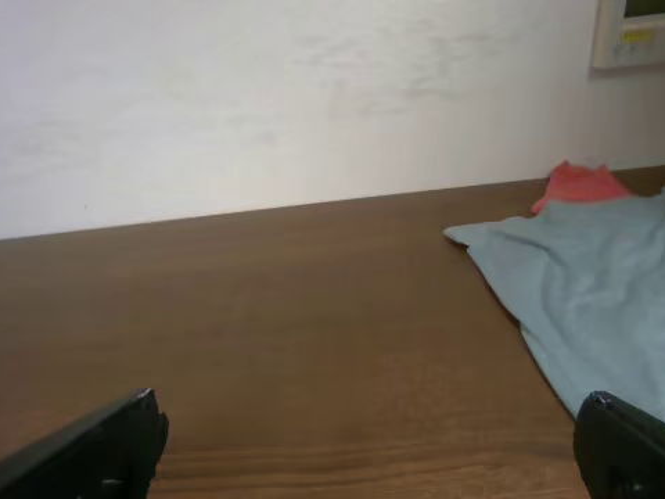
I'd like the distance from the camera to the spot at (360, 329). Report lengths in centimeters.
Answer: Roughly 38.3 cm from the viewpoint.
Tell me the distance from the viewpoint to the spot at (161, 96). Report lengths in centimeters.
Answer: Roughly 56.7 cm from the viewpoint.
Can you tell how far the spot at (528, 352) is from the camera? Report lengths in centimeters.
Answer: 32.8 cm or so.
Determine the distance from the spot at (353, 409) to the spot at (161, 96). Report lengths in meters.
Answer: Looks like 0.453 m.
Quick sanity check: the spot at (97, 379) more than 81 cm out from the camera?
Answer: nope
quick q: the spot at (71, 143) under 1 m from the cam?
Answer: yep
